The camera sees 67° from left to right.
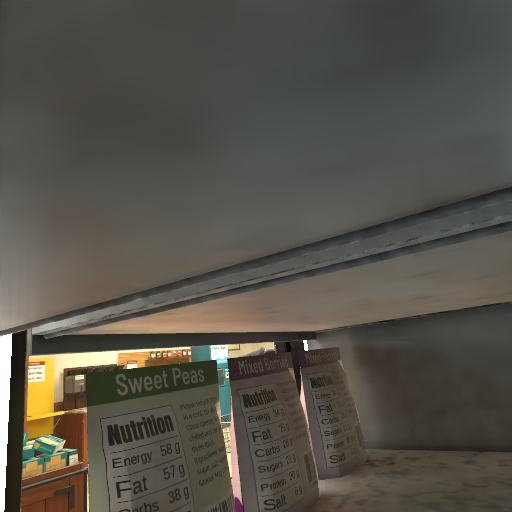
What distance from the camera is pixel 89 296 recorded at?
0.883 ft

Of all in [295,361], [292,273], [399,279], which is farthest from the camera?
[295,361]

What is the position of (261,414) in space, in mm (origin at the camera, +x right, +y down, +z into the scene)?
(8, 244, 598)

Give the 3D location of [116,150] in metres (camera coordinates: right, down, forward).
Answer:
(-0.036, -0.027, 0.099)

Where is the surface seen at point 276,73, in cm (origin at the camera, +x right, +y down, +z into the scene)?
(0.4, -3.7, 7.9)

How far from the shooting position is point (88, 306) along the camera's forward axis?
303 mm

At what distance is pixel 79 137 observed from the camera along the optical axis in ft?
0.302

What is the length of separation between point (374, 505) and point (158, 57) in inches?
27.28

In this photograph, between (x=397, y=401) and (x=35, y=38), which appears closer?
(x=35, y=38)

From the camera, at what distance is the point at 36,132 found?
88 millimetres

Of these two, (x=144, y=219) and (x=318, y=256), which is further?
(x=318, y=256)

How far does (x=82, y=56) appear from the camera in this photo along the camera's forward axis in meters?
0.069

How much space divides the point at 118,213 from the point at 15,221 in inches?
1.36

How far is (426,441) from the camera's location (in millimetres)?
856

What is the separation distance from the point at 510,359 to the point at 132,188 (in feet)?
2.971

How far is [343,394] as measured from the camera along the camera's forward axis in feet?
2.763

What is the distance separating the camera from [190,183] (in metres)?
0.122

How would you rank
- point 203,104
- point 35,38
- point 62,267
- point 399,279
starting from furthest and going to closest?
1. point 399,279
2. point 62,267
3. point 203,104
4. point 35,38

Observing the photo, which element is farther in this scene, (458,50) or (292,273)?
(292,273)

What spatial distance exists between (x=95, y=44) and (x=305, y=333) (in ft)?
3.156

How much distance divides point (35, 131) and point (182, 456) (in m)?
0.446

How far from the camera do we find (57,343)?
45.7 cm

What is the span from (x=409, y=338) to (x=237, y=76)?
3.063ft
